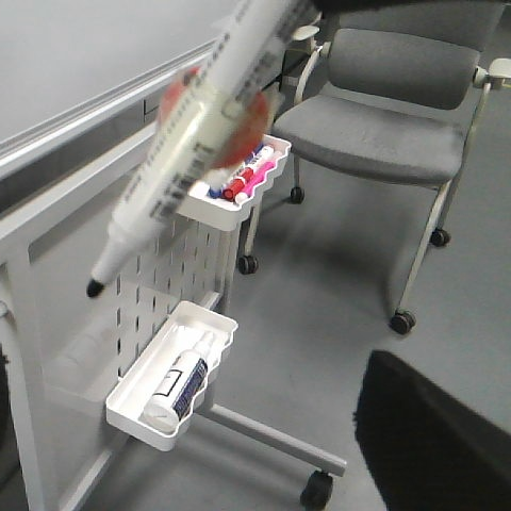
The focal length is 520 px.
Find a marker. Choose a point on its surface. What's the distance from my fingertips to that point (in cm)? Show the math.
Where the fingertips would meet: pixel (186, 383), depth ≈ 11.6 cm
Marker: pixel (210, 112), depth ≈ 12.7 cm
Forward = object depth - fingertip depth = 12.7 - 11.6 = 1.1 cm
Right of the fingertips ≈ 0.6 cm
Down from the fingertips ≈ -6.2 cm
Straight-line distance = √(forward² + right² + down²) = √(1.1² + 0.6² + (-6.2)²) = 6.3 cm
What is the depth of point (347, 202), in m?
2.03
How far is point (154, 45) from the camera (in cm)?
43.3
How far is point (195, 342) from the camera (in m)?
0.67
